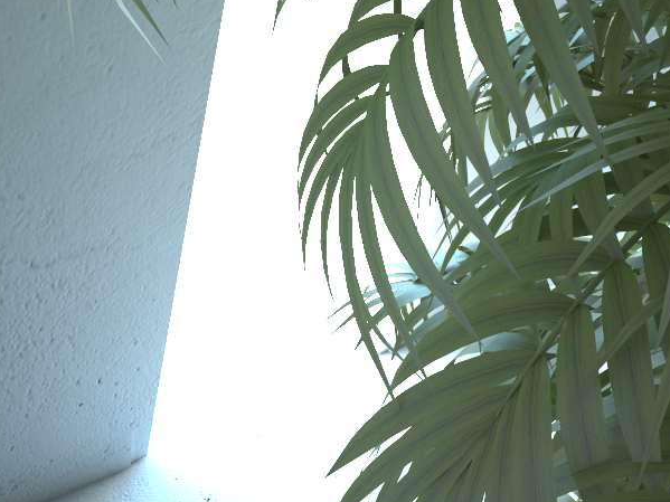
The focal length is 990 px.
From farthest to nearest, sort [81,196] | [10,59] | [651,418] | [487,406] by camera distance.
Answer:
1. [81,196]
2. [10,59]
3. [487,406]
4. [651,418]

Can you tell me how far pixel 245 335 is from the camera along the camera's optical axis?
287cm

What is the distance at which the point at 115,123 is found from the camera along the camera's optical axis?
1498mm

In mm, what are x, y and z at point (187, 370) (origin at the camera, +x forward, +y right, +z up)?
(2730, -393, -319)

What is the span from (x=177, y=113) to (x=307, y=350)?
134 cm

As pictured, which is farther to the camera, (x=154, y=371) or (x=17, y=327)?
(x=154, y=371)

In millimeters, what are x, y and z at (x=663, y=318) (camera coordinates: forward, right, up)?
(326, 110, -23)

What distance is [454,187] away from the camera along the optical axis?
0.36 m

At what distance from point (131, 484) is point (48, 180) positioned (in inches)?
40.1

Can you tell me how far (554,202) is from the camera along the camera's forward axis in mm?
413

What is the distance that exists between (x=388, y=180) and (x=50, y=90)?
111 cm

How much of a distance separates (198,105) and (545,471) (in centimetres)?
128

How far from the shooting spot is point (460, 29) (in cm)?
202

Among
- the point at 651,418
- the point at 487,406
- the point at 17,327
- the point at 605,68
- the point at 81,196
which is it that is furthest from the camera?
the point at 17,327

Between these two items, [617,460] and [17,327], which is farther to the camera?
[17,327]

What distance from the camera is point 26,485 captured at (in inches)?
86.9

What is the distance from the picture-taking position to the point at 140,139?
1554 mm

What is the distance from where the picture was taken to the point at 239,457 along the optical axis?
2.35 metres

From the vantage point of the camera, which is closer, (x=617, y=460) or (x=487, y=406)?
(x=617, y=460)

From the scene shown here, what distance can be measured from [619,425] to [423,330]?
375 mm

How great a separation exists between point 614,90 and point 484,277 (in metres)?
0.16

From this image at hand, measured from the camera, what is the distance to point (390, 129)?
92.3 inches

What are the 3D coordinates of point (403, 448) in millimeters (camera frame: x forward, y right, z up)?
(394, 27, -77)
